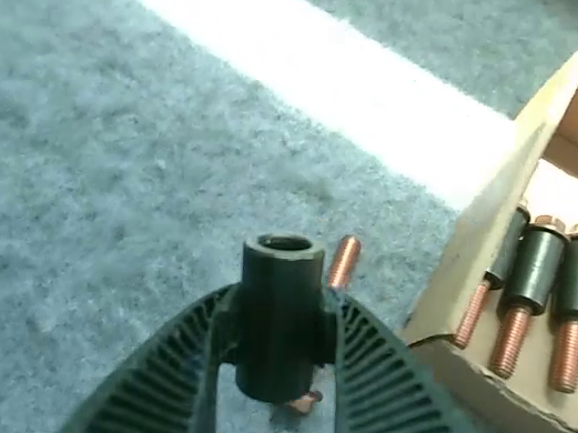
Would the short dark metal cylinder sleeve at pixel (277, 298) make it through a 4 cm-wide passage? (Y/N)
Y
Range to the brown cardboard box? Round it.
roughly 26 cm
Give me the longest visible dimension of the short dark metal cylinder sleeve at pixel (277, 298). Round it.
roughly 4 cm
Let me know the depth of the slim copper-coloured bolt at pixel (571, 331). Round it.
roughly 21 cm
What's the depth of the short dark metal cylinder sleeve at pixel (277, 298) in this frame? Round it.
roughly 11 cm
